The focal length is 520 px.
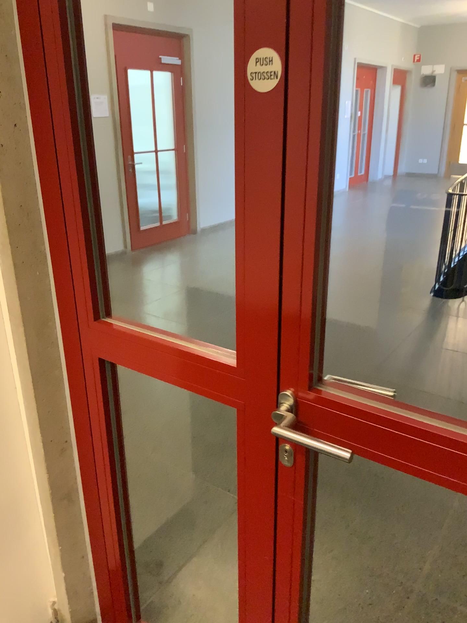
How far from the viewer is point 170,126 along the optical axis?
1683mm

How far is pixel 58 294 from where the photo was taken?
4.11ft

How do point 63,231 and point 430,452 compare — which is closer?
point 430,452

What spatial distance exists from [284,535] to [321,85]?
83 centimetres

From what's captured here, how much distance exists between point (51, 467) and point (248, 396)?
0.74m

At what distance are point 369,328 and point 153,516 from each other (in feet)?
7.91

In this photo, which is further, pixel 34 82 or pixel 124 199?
pixel 124 199

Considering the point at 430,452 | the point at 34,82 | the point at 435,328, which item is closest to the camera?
the point at 430,452

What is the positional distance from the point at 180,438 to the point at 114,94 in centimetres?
133

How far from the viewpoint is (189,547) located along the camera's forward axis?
198 centimetres

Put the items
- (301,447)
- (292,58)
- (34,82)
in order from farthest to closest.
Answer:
1. (34,82)
2. (301,447)
3. (292,58)

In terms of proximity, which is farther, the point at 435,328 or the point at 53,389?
the point at 435,328

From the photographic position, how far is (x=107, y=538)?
58.5 inches

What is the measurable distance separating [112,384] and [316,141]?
831 mm

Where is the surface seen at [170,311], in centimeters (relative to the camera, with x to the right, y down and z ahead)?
(-22, 2, 187)

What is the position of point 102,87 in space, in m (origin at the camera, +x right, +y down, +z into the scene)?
(-0.37, -0.61, 1.46)

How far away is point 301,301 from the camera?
2.77ft

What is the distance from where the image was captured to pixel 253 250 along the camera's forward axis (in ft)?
2.85

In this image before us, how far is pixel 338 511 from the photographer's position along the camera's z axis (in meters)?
2.14

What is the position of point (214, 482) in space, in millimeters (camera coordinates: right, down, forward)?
(-83, 800, 2342)

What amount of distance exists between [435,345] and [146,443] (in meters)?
2.47

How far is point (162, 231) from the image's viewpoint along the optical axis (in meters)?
1.77

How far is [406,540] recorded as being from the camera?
2.00 m
